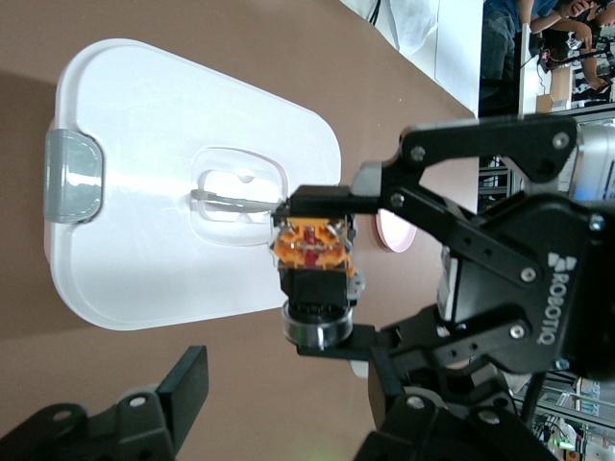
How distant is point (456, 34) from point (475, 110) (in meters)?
0.281

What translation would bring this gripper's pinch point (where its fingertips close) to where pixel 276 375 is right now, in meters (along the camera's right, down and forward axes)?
(-0.048, 0.177, 0.469)

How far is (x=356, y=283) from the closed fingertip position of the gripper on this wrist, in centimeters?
5.9

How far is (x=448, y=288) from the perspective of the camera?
7.11 inches

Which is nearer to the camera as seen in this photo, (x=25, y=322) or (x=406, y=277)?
(x=25, y=322)

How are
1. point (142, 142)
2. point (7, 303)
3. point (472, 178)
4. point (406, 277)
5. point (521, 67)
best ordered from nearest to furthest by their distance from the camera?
point (142, 142), point (7, 303), point (406, 277), point (472, 178), point (521, 67)

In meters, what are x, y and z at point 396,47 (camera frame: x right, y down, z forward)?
(0.210, -0.457, 0.904)

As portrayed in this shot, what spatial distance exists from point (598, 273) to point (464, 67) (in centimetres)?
129.8

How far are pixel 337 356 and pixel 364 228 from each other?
0.630m

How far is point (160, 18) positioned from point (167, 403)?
1.626 ft

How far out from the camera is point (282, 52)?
0.618 metres

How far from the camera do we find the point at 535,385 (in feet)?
0.653

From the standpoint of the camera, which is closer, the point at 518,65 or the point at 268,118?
the point at 268,118

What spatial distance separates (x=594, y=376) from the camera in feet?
0.560

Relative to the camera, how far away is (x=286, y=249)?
7.29 inches

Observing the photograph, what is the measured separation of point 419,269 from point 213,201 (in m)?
0.796

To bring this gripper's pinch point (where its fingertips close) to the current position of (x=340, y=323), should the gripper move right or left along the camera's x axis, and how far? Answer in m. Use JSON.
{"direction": "right", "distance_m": 0.026}

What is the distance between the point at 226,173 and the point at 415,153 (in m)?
0.236

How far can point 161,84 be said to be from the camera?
31.0 cm

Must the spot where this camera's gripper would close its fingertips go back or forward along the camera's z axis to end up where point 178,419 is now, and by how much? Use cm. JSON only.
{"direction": "back", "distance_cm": 4.2}

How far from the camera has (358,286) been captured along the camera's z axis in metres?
0.197

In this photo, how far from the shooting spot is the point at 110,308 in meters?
0.286

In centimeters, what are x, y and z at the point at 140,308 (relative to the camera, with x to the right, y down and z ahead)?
(-13.9, 6.1, 30.3)

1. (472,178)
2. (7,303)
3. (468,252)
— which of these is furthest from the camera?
(472,178)

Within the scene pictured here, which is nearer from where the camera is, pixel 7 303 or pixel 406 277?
pixel 7 303

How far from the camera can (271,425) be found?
0.628 meters

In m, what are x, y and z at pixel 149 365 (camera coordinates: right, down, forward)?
(-0.203, 0.165, 0.466)
